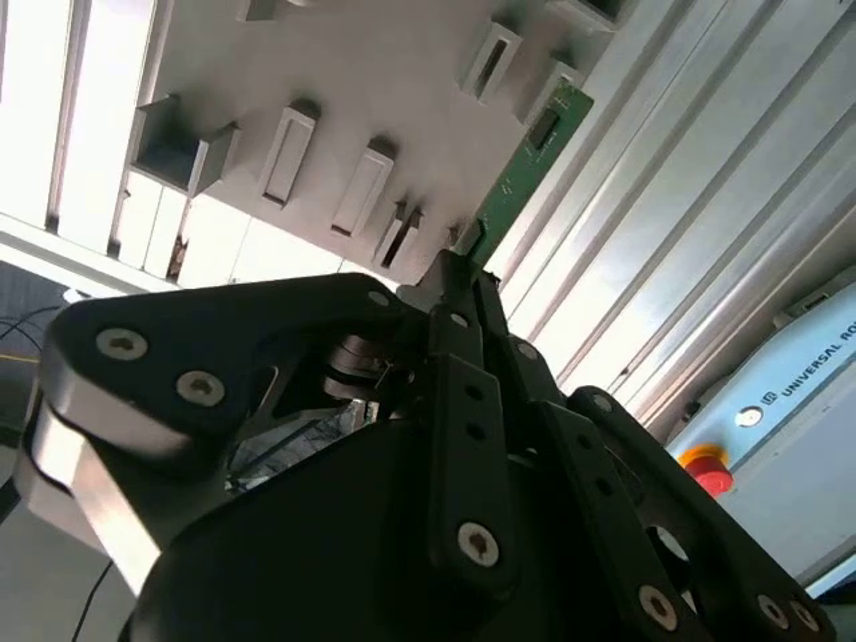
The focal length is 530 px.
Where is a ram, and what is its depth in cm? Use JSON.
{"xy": [524, 166], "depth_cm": 15.8}
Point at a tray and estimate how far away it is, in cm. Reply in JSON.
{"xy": [363, 80], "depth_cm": 28.5}
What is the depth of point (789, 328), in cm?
32.7
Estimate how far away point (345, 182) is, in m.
0.313
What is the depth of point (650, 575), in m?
0.072
